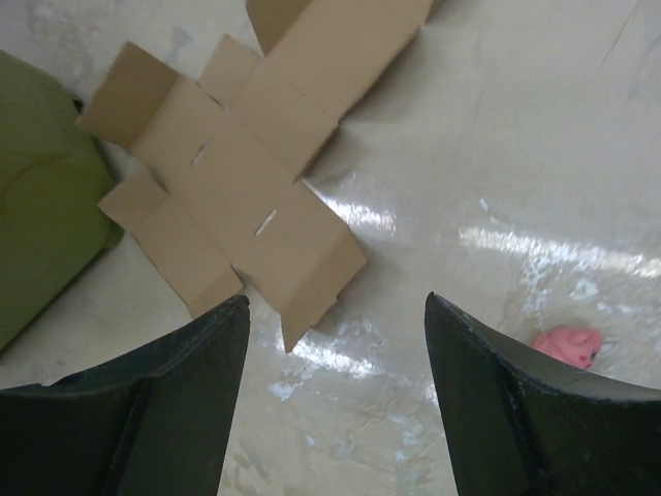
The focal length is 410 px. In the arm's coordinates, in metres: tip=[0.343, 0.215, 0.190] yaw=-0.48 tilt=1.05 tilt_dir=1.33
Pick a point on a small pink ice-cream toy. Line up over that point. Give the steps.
Small pink ice-cream toy: at (574, 346)
Going straight down, the gripper lands at: (426, 304)
Offset right in the image ≈ 0.092 m
Offset up in the image ≈ -0.025 m
Image right, in the arm's axes = (cos(yaw), sin(yaw)) = (cos(-0.48), sin(-0.48)) = (0.887, -0.462)
Image up, in the arm's axes = (-sin(yaw), cos(yaw)) = (0.462, 0.887)
Move = offset right × image right + offset up × image up = 0.092 × (0.887, -0.462) + (-0.025) × (0.462, 0.887) = (0.070, -0.065) m
Goal = tip + move = (0.343, 0.215) + (0.070, -0.065) = (0.413, 0.150) m
Length of the move = √(0.070² + (-0.065)²) = 0.096 m
Already lined up (within 0.02 m)? 0.096 ≥ 0.02, so no
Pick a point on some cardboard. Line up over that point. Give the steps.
Cardboard: at (228, 144)
Going straight down, the gripper lands at: (426, 304)
Offset right in the image ≈ -0.179 m
Offset up in the image ≈ 0.150 m
Image right, in the arm's axes = (cos(yaw), sin(yaw)) = (cos(-0.48), sin(-0.48)) = (0.887, -0.462)
Image up, in the arm's axes = (-sin(yaw), cos(yaw)) = (0.462, 0.887)
Move = offset right × image right + offset up × image up = -0.179 × (0.887, -0.462) + 0.150 × (0.462, 0.887) = (-0.089, 0.216) m
Goal = tip + move = (0.343, 0.215) + (-0.089, 0.216) = (0.254, 0.431) m
Length of the move = √((-0.089)² + 0.216²) = 0.234 m
Already lined up (within 0.02 m)? 0.234 ≥ 0.02, so no
